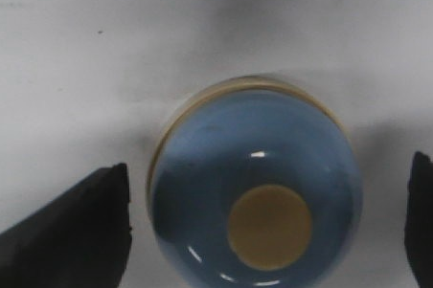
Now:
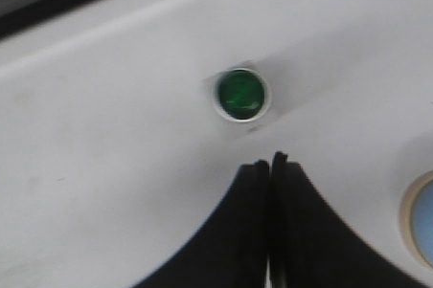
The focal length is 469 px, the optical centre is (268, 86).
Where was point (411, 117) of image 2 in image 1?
out of view
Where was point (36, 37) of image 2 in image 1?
out of view
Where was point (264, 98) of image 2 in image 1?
out of view
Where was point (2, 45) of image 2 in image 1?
out of view
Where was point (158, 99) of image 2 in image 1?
out of view
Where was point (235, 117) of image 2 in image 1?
out of view
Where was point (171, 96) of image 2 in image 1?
out of view
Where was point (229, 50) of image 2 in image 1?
out of view
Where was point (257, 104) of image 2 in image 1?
out of view
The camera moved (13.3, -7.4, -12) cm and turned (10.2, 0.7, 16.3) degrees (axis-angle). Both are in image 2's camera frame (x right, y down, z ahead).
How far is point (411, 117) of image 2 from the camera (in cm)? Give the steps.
Same point in image 1: out of view, so can't triangulate
Depth ≈ 30.7 cm
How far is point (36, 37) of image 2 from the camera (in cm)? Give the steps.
Same point in image 1: out of view, so can't triangulate
Depth ≈ 28.8 cm
